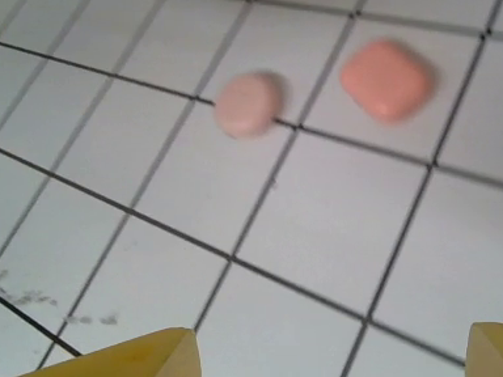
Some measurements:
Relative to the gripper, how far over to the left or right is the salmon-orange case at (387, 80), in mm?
39 millimeters right

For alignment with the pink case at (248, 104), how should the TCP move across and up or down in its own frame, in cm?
5.4 centimeters left, 5.3 centimeters down

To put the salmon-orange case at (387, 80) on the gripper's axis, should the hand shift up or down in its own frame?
down

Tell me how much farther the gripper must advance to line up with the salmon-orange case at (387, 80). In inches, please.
about 9.9 inches

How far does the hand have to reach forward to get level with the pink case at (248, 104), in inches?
about 10.8 inches

